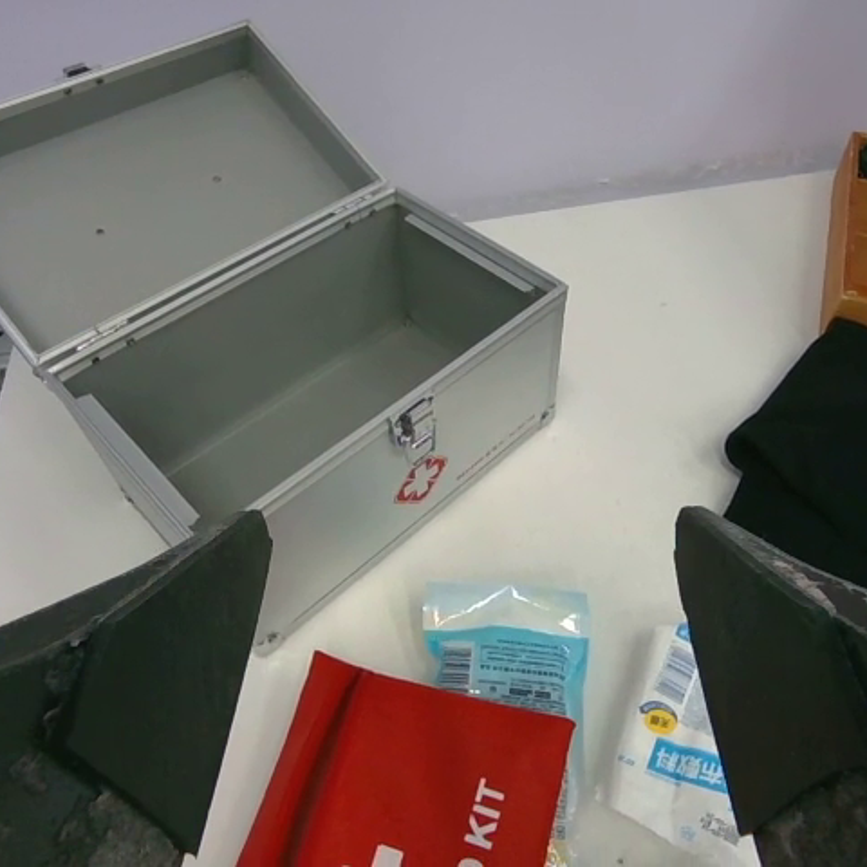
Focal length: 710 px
Along the direction of approach, how far does the red pouch at (398,772) lie ahead of the tips? Answer in millimetres.
Answer:
About 5 mm.
Measure the sideways offset of the red pouch at (398,772) from the jaws. Answer in millimetres.
Answer:
35 mm left.
Figure out whether the blue packet at (506,642) lies left or right of the hand.
Answer:
Right.
Along the gripper's pointing direction, how far is the fingertip plane from the blue packet at (506,642)? Answer in millimetres.
Answer:
About 76 mm.
